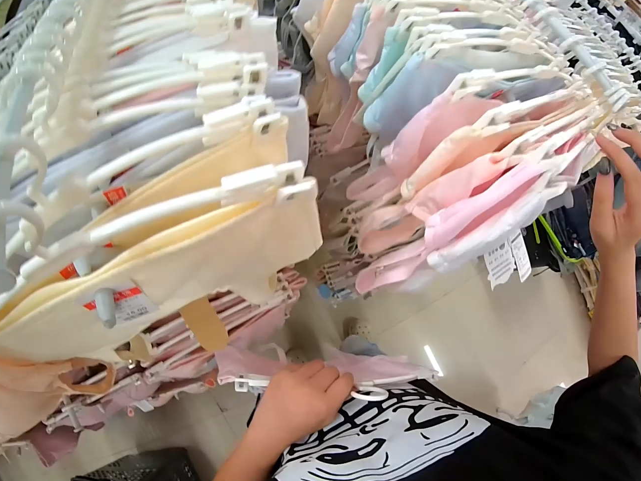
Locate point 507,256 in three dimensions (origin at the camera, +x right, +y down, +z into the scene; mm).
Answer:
(214, 16, 307)

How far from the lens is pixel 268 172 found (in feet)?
0.446

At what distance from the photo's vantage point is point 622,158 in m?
0.131

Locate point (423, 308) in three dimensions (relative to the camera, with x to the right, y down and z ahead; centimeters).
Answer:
(48.7, 32.3, 139.1)

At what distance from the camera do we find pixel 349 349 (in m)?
0.820

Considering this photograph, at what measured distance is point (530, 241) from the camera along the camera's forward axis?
117.7cm

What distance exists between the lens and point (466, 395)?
55.95 inches

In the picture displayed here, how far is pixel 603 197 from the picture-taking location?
0.529 feet

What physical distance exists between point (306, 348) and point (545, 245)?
3.781 feet

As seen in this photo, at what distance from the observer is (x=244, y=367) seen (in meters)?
0.334

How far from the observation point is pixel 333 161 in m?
0.586

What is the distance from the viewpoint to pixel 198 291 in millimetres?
243

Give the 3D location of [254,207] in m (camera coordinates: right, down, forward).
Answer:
(-0.034, -0.017, 0.155)

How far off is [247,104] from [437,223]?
0.463 ft
